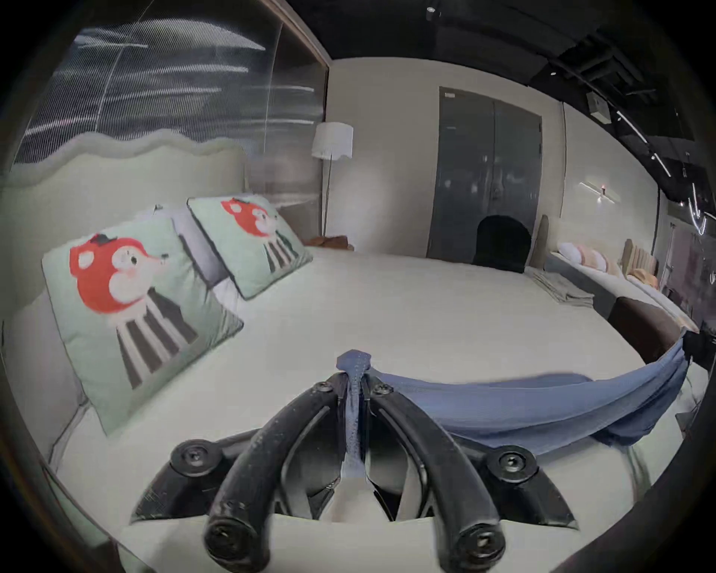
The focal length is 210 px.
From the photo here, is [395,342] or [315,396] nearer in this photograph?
[315,396]

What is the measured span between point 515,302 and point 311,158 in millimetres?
2300

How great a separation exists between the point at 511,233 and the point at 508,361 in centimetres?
155.4

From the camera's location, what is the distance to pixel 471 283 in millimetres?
778

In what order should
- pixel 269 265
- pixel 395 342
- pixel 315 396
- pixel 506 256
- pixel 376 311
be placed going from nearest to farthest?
1. pixel 315 396
2. pixel 395 342
3. pixel 376 311
4. pixel 269 265
5. pixel 506 256

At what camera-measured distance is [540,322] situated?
518mm

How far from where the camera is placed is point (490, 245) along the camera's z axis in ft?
5.011

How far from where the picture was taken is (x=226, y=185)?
897mm

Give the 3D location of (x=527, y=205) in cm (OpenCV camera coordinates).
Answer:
(217.1, -103.8, 203.7)

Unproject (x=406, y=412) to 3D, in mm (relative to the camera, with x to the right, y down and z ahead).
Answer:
(18, 49, 71)

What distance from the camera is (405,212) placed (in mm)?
2424

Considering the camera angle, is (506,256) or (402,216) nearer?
(506,256)

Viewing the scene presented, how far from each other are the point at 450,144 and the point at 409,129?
1.676ft

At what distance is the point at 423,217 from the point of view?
7.867 feet

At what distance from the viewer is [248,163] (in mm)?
1088

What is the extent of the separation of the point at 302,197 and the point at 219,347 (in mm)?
1950

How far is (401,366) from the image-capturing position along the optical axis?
0.385 metres

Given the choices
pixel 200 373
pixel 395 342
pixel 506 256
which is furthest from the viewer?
pixel 506 256

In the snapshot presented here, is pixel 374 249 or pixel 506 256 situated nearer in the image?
pixel 506 256

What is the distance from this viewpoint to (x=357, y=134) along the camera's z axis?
2122 mm

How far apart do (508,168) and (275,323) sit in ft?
9.588

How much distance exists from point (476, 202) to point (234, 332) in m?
2.708

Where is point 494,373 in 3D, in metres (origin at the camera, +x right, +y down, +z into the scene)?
(0.279, 0.180, 0.353)
